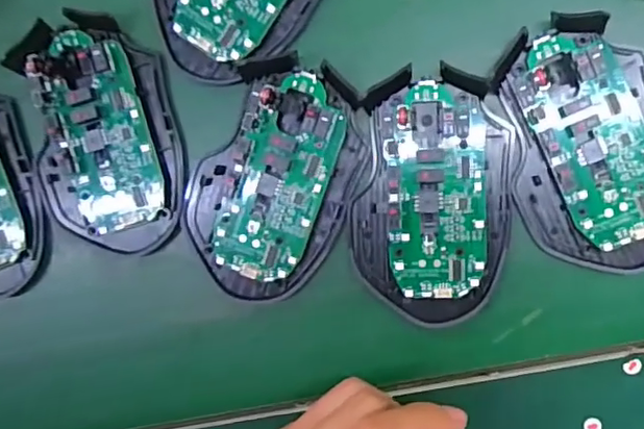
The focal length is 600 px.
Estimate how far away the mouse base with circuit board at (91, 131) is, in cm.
28.7
